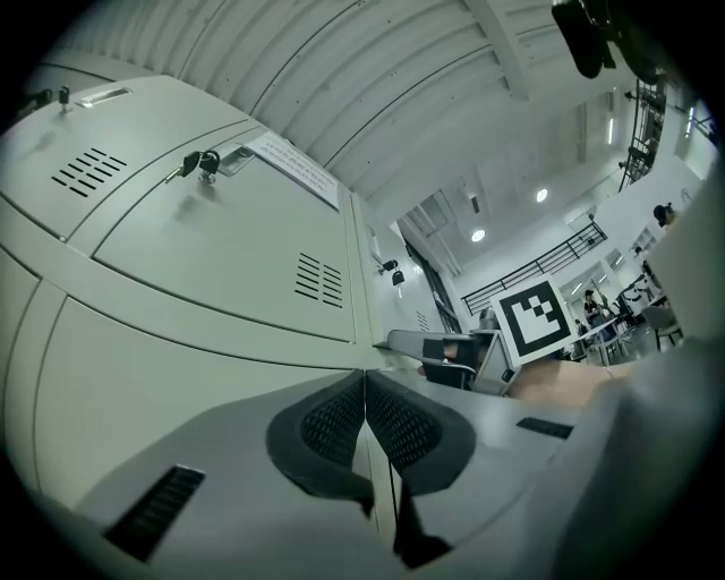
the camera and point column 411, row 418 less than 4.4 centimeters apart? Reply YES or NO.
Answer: NO
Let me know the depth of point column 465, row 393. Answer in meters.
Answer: Approx. 0.067 meters
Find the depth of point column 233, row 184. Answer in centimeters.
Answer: Approx. 16.3 centimeters
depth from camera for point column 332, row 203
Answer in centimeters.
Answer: Approx. 33.1 centimeters
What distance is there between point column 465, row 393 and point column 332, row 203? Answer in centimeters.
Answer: Approx. 36.5 centimeters
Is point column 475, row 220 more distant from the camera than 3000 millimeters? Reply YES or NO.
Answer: YES
